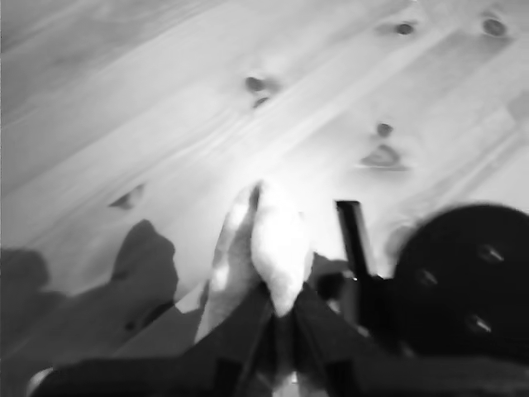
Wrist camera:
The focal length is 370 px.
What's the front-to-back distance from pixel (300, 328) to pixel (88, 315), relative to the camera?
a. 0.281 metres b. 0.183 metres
b
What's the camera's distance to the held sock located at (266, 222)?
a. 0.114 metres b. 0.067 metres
a
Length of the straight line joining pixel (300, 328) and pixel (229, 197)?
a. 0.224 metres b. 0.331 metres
a
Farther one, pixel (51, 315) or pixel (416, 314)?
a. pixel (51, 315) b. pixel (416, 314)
a
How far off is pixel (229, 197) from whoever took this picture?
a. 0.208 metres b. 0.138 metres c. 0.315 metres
c
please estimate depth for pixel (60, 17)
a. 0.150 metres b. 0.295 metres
b
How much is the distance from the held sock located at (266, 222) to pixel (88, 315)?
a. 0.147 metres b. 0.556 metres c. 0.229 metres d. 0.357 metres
c
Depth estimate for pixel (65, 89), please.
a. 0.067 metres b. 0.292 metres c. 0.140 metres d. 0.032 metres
b
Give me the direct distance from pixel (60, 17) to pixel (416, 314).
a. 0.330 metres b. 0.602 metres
a
